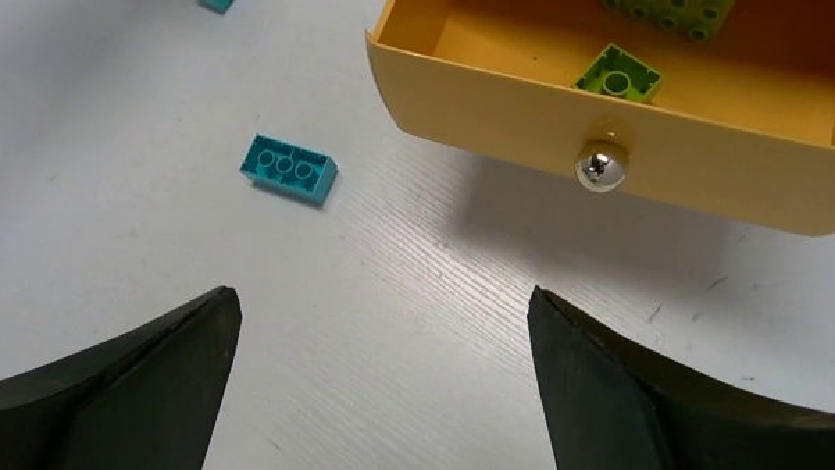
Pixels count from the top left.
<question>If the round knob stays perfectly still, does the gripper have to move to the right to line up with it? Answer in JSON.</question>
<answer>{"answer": true}</answer>
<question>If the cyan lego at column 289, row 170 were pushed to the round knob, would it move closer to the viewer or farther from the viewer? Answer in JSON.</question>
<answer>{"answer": "closer"}</answer>
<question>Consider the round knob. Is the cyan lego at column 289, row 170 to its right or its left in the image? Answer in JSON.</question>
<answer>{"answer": "left"}</answer>
